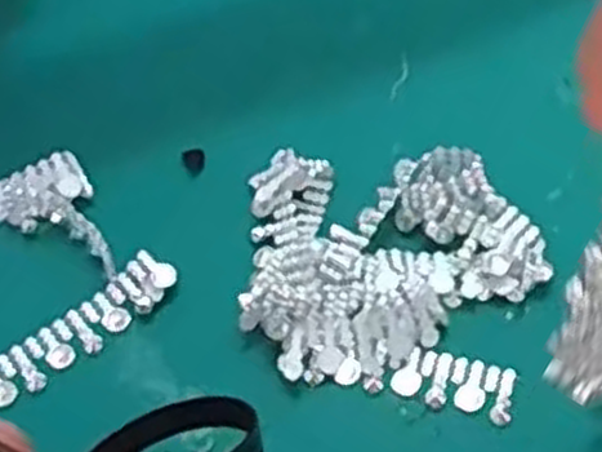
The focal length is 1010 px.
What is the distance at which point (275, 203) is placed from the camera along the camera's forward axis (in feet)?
1.313

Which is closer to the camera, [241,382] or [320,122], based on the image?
[241,382]

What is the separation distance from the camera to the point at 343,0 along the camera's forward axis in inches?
18.53

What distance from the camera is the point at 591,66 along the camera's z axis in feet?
0.529

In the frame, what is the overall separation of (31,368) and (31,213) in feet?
0.218

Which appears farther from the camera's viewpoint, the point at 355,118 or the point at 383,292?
the point at 355,118

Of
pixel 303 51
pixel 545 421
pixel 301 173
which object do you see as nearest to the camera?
pixel 545 421

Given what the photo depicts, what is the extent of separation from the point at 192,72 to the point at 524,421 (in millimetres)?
208

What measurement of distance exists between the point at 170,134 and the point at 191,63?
4.0 centimetres

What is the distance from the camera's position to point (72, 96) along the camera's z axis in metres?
0.442

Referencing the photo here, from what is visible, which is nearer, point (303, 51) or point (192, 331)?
point (192, 331)

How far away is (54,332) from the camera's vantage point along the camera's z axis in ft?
1.270

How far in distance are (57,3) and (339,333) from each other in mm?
213

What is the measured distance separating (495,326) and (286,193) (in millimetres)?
97

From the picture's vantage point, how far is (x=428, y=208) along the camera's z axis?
1.268ft

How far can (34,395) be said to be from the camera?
0.375m

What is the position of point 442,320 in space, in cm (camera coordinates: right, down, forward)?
(5.3, 3.5, 37.5)

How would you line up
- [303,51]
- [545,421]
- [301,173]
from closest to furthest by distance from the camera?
1. [545,421]
2. [301,173]
3. [303,51]

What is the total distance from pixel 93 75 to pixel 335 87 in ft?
0.346

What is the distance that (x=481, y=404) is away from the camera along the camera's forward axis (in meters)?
0.361

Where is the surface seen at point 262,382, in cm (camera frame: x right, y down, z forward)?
(-1.4, 5.7, 36.9)

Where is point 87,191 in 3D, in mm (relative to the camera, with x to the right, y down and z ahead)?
(-86, -14, 414)

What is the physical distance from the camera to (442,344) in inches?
14.65
